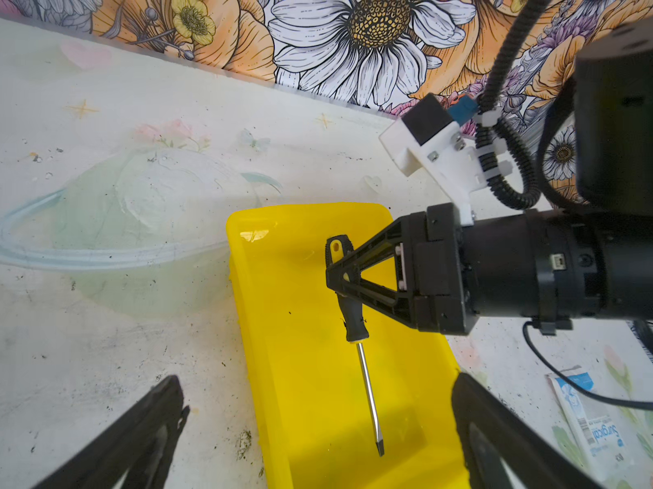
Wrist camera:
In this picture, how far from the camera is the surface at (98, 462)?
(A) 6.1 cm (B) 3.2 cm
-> A
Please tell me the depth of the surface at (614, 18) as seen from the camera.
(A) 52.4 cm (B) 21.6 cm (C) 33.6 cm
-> A
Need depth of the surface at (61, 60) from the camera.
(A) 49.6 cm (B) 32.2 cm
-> B
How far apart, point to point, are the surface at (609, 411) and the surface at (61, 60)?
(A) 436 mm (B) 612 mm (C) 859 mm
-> C
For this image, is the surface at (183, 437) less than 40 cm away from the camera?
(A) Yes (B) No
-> A
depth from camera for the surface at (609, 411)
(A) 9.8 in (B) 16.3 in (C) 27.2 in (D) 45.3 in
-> B
